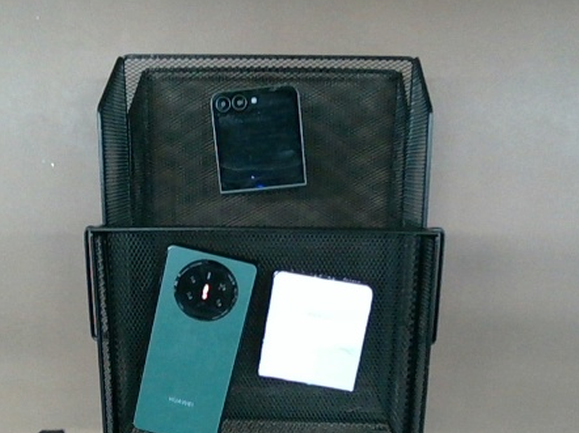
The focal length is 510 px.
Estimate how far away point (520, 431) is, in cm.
53.8
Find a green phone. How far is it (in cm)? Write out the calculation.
Location: (197, 346)
Edges: (150, 336), (236, 356)
Size in pixels = sqrt((236 - 150)^2 + (356 - 336)^2) = 88 px
True size: about 6.8 cm
Depth = focal length * true size / size in pixels = 510 * 6.8 / 88 = 39.4 cm
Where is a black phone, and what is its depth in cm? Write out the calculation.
Location: (258, 140)
Edges: (253, 89), (263, 189)
Size in pixels = sqrt((263 - 253)^2 + (189 - 89)^2) = 100 px
True size: about 8.1 cm
Depth = focal length * true size / size in pixels = 510 * 8.1 / 100 = 41.3 cm
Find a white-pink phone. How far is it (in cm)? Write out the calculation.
Location: (317, 330)
Edges: (306, 382), (324, 279)
Size in pixels = sqrt((324 - 306)^2 + (382 - 279)^2) = 105 px
True size: about 8.2 cm
Depth = focal length * true size / size in pixels = 510 * 8.2 / 105 = 39.8 cm
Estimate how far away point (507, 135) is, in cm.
48.3
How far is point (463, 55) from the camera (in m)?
0.471
